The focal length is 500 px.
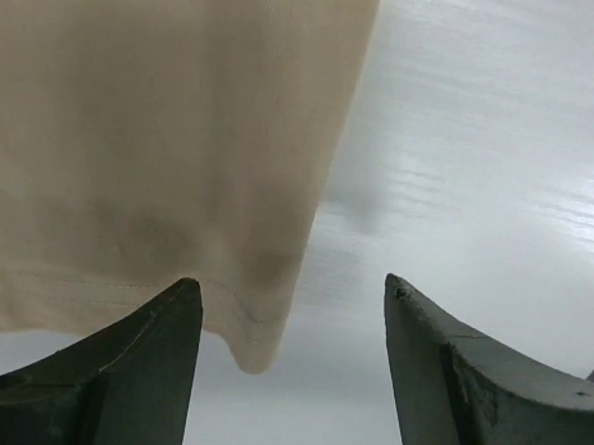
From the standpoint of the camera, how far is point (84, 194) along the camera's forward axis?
0.484 ft

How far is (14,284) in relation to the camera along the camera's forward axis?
0.157 meters

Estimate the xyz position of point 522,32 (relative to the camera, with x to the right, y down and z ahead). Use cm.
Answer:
(5.9, -5.0, 13.1)

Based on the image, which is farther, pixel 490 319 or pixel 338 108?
pixel 490 319

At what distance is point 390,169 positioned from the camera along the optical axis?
0.152 metres

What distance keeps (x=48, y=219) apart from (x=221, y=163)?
5.7 centimetres

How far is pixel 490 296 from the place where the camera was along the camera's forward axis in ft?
0.597

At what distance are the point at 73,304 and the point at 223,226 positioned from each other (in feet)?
0.190

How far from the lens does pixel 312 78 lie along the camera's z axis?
13.2cm

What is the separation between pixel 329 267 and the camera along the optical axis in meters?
0.172

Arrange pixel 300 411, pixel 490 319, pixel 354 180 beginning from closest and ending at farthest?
pixel 354 180
pixel 490 319
pixel 300 411

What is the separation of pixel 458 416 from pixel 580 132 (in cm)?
10.5

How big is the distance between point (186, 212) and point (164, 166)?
0.053 ft

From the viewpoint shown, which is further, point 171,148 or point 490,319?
point 490,319

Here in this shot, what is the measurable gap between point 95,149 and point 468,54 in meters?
0.106

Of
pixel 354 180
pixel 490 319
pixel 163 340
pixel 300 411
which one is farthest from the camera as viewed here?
pixel 300 411

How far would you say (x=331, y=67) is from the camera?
132 millimetres

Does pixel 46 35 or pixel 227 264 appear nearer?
pixel 46 35

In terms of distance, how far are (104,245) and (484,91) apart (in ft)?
0.398

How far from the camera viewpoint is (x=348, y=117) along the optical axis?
142mm

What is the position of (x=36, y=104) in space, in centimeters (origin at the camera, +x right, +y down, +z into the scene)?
(-7.1, -3.2, 13.4)

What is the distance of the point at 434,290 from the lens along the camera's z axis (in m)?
0.179

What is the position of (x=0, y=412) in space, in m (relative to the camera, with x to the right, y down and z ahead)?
(-0.029, 0.019, 0.048)
